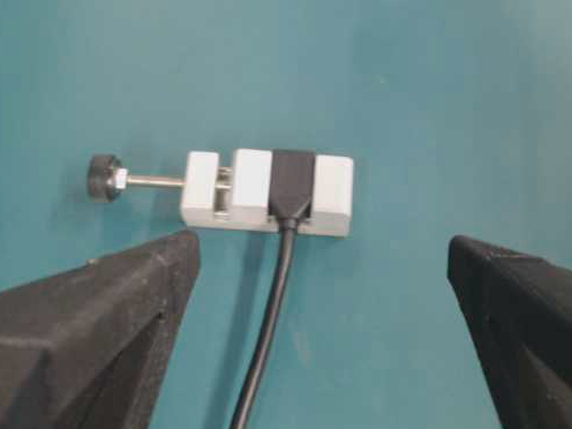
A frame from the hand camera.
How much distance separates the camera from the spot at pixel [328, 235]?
Roughly 28.9 cm.

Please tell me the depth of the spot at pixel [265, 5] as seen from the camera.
Roughly 33.6 cm.

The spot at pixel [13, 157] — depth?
Roughly 30.3 cm.

